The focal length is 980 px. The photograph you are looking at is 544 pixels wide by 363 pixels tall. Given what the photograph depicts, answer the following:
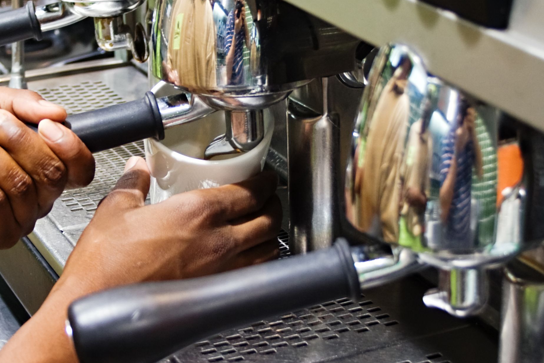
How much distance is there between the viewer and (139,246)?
2.05 ft

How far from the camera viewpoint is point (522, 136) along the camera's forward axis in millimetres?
421

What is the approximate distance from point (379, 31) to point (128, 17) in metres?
0.40

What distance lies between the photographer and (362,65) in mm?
594

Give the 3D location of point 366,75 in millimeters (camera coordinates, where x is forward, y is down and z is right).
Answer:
(593, -64, 57)

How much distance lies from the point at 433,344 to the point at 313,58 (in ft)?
0.71

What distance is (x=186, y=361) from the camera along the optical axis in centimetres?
63

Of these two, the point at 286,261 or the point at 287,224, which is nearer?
the point at 286,261

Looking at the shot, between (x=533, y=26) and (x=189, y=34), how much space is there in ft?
0.76

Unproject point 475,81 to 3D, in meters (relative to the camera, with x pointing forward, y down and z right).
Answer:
(0.40, -0.04, 0.08)

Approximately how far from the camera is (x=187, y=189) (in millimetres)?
686

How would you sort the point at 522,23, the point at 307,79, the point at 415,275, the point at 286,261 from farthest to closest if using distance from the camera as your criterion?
the point at 415,275
the point at 307,79
the point at 286,261
the point at 522,23

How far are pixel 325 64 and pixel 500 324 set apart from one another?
201 millimetres

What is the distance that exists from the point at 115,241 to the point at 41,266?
17 cm

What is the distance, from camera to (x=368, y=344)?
0.66 meters

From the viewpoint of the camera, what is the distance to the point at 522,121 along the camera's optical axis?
399 mm

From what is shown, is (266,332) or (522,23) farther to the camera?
(266,332)

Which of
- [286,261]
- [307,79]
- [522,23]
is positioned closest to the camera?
[522,23]

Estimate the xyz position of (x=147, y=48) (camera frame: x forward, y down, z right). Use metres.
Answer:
(0.80, -0.11, -0.10)

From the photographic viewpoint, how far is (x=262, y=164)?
2.27 ft

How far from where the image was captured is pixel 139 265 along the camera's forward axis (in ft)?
2.03

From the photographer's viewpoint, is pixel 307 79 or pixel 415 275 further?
pixel 415 275

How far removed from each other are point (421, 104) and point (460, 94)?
2 centimetres
